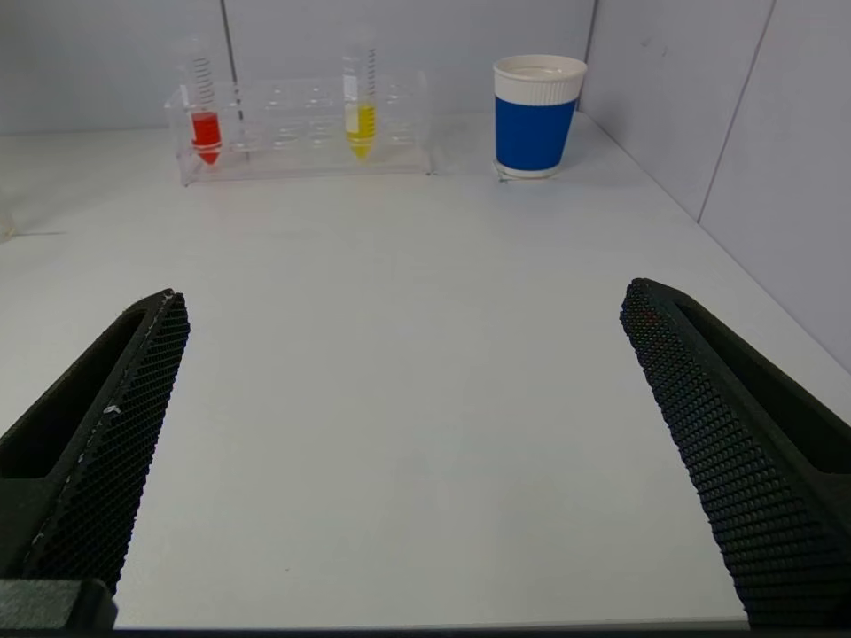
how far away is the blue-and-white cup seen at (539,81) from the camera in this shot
46.3 cm

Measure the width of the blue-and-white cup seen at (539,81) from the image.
6.3 cm

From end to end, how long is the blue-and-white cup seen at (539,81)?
11.0 cm

